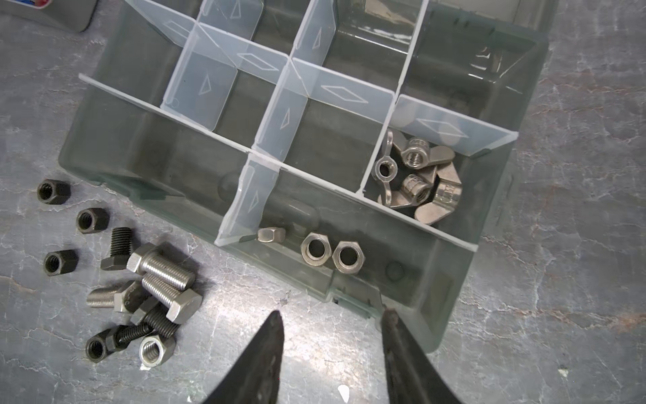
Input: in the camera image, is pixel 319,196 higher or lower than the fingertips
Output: higher
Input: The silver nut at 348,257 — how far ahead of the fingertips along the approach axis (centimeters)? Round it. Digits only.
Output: 8
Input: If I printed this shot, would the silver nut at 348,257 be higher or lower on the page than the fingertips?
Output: higher
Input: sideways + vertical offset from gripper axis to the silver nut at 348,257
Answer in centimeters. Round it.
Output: right: 2, then down: 3
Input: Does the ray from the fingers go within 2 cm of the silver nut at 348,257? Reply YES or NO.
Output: NO
